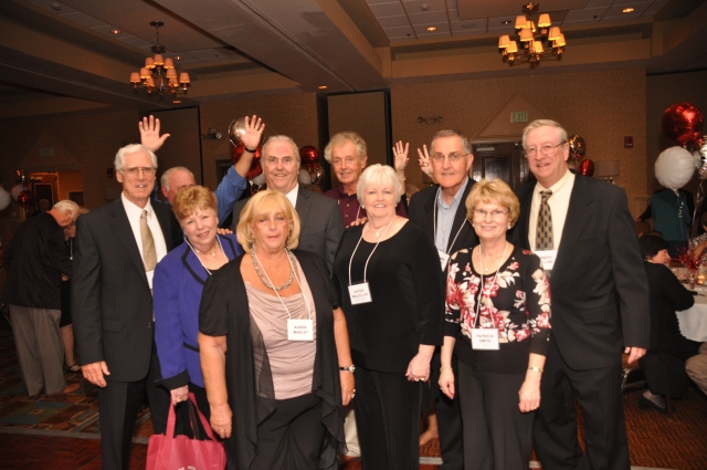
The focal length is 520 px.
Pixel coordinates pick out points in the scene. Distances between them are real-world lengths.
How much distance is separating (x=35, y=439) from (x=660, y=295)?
15.6ft

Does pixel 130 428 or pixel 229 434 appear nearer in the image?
pixel 229 434

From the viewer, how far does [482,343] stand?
2.21 metres

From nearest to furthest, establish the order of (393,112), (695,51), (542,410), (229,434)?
1. (229,434)
2. (542,410)
3. (695,51)
4. (393,112)

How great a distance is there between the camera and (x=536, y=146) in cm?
252

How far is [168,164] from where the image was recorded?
40.2ft

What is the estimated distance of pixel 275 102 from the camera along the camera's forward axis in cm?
1152

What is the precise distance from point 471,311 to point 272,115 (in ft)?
32.9

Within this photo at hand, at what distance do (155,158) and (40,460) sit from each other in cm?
237

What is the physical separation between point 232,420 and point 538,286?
1391mm

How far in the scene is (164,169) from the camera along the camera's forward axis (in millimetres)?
12445

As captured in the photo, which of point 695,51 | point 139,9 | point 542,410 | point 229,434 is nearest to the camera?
point 229,434

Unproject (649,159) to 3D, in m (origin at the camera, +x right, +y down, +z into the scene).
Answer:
(6.10, -1.55, 10.67)

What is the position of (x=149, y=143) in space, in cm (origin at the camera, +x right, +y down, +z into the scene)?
(-119, -53, 302)

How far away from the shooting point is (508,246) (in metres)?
2.30

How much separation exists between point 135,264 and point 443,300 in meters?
1.50

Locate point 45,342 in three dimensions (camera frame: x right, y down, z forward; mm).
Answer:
(-2964, 1032, 4980)

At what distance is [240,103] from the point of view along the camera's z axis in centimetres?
1176

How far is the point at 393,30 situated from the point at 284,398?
26.2 feet

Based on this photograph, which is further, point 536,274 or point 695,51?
point 695,51

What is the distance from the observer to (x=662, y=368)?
3799 millimetres

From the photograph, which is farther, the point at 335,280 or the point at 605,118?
the point at 605,118

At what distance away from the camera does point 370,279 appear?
2.34 meters
